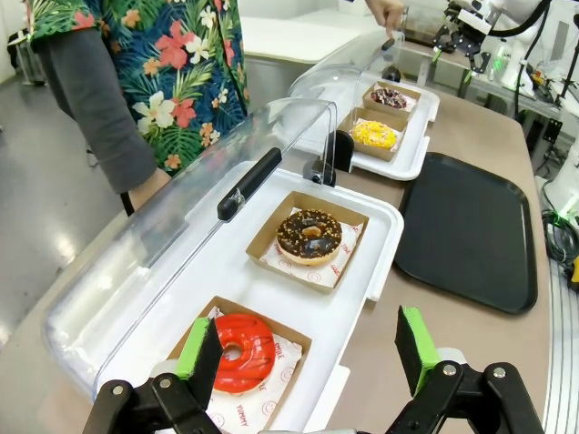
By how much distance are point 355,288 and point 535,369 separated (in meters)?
0.294

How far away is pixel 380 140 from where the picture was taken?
639mm

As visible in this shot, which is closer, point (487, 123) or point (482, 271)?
point (482, 271)

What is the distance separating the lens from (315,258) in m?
0.435

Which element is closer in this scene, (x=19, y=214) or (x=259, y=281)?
(x=259, y=281)

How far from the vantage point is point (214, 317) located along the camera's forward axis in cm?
37.6

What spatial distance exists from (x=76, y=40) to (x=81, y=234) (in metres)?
1.540

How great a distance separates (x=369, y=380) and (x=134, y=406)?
0.326m

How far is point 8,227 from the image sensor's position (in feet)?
5.167

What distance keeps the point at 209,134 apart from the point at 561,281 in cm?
88.6

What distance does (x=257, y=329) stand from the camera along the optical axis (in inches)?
13.76

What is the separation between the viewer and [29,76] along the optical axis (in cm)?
323.1

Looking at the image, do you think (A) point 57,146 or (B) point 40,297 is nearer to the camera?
(B) point 40,297

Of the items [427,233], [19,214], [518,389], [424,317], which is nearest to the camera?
[518,389]

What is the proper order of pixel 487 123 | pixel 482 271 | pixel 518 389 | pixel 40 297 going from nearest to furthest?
pixel 518 389 < pixel 482 271 < pixel 487 123 < pixel 40 297

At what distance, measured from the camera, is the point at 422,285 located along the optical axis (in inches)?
17.23

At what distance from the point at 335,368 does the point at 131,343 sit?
0.829 ft

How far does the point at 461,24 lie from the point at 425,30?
1336 mm

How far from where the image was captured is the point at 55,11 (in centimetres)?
29.4

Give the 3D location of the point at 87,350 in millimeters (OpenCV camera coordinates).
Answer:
(-152, 100, 202)

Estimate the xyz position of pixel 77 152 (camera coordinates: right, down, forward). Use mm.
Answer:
(-1616, -499, 2132)

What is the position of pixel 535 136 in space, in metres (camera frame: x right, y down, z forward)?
(1.593, -0.531, 1.671)

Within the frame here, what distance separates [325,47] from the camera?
1147 millimetres
